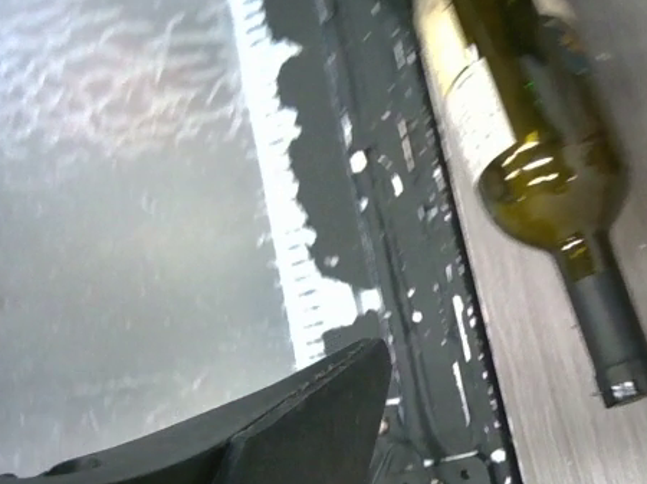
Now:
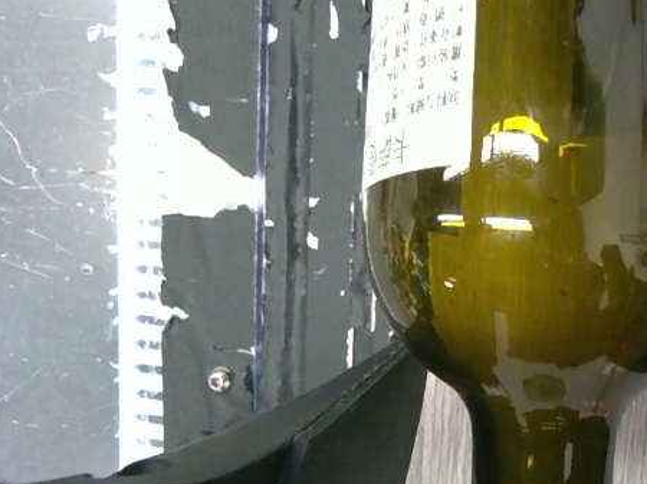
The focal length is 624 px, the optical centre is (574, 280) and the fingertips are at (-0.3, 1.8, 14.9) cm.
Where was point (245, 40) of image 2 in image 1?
[348, 213]
